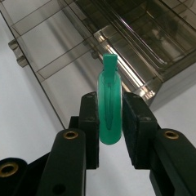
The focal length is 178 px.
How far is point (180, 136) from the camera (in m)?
0.070
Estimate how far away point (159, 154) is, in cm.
6.7
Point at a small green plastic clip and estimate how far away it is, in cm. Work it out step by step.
Pixel: (110, 107)
Opposite edges: (108, 54), (110, 144)
Size in pixels = √((110 − 108)² + (144 − 54)²) = 90 px
Actual size ≈ 4.8 cm
Depth = focal length × actual size ÷ size in pixels = 178 × 4.8 ÷ 90 = 9.5 cm
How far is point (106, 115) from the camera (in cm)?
9.5
